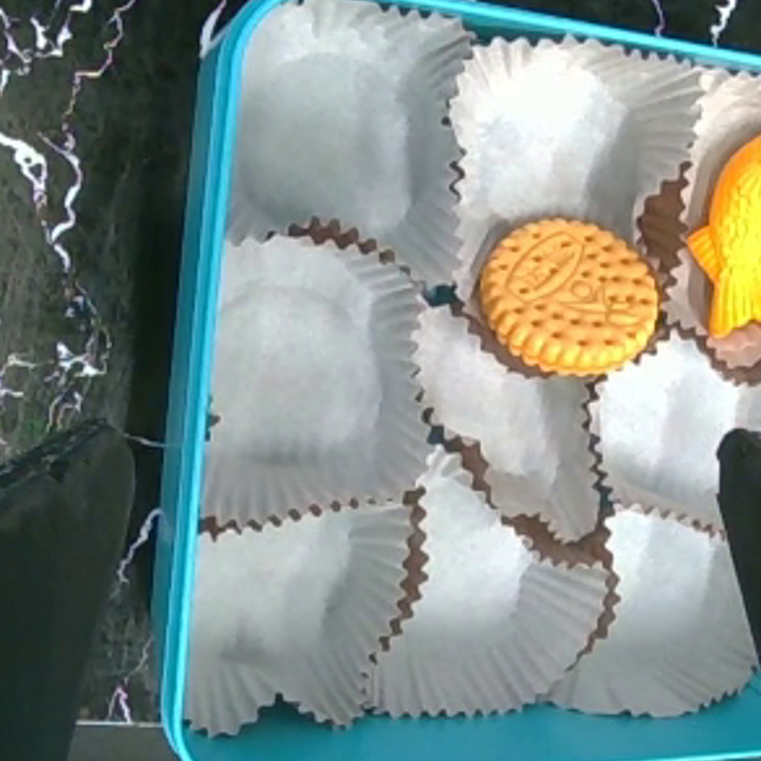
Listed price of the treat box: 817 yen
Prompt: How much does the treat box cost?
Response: The treat box costs 817 yen.

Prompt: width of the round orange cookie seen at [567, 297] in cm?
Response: ~4.8cm

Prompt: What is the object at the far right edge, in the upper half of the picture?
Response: An orange fish-shaped item

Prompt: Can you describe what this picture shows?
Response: A teal container on a dark marbled surface holds pleated paper liners, most of them empty, along with a round biscuit-like item and an orange fish-shaped item, with dark gripper fingers at the sides.

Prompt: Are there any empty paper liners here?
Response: Yes, several

